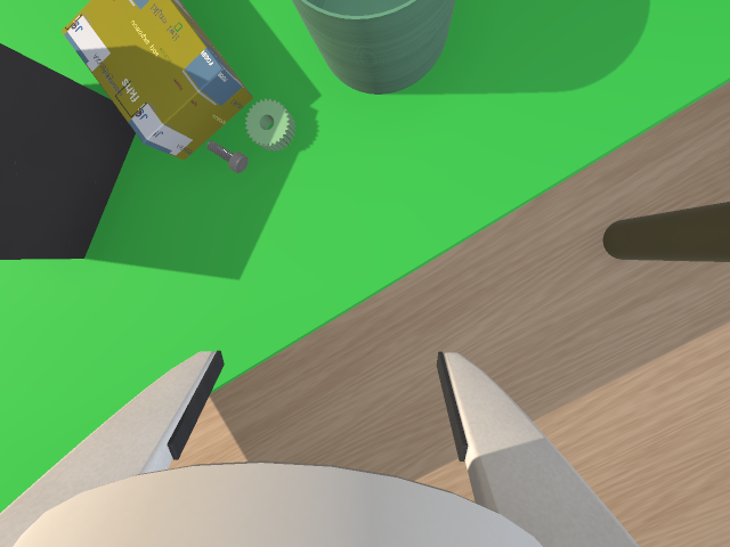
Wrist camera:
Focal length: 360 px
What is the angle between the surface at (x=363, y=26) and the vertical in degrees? 1°
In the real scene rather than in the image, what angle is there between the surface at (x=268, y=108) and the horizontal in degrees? 1°
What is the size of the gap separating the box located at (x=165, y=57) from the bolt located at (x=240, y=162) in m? 0.008 m
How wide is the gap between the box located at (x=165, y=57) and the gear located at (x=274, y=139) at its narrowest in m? 0.013 m
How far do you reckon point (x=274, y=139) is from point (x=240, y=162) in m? 0.033 m
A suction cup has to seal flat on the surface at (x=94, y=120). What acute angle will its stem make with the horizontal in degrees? 0°
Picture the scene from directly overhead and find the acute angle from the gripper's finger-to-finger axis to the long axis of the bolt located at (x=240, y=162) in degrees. 32°
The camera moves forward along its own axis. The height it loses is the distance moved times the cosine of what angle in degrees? 9°
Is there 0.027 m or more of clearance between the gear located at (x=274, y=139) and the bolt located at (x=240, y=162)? no
